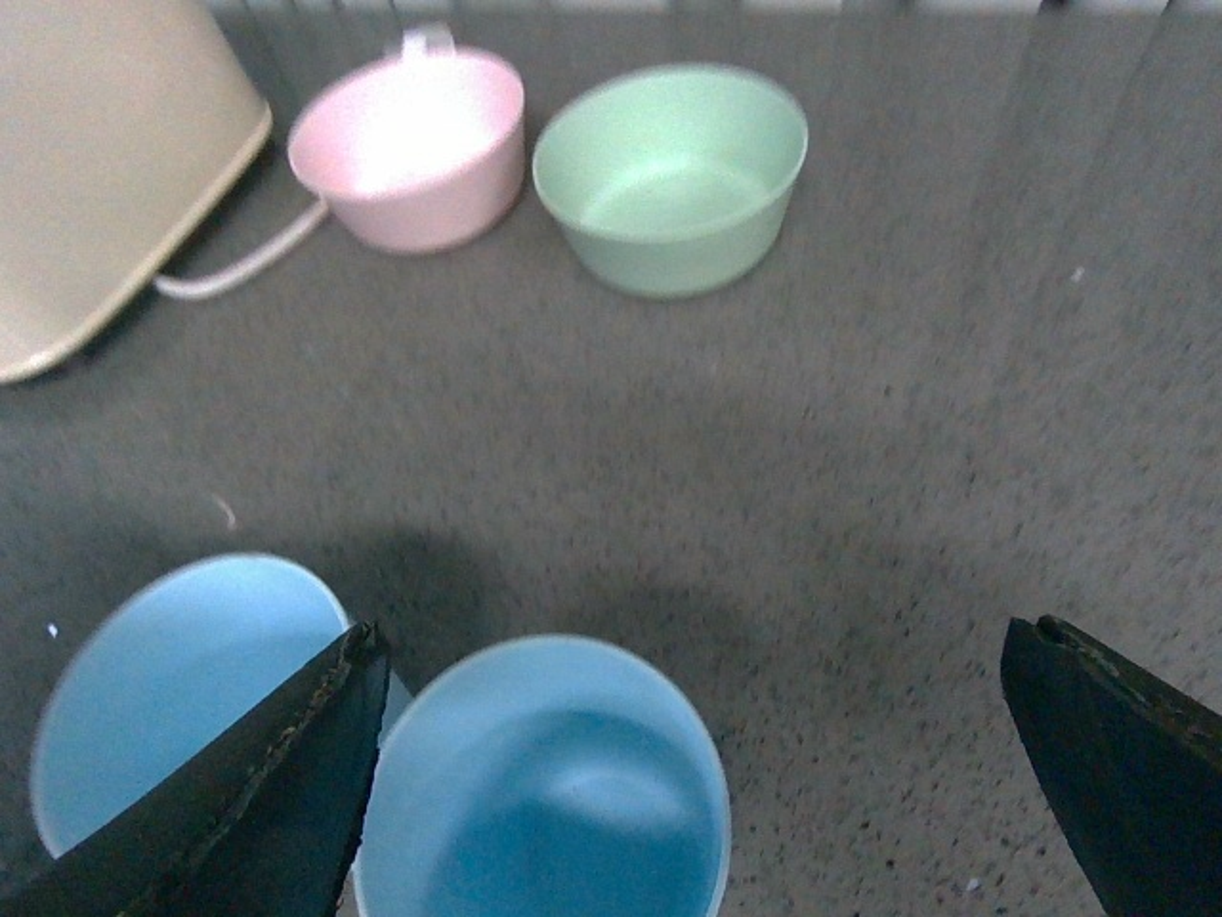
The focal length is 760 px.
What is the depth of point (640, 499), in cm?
28.7
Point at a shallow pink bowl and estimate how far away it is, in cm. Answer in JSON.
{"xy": [413, 148], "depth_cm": 42.5}
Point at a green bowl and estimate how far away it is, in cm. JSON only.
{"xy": [669, 170], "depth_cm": 38.5}
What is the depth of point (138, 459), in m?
0.335
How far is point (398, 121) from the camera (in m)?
0.419
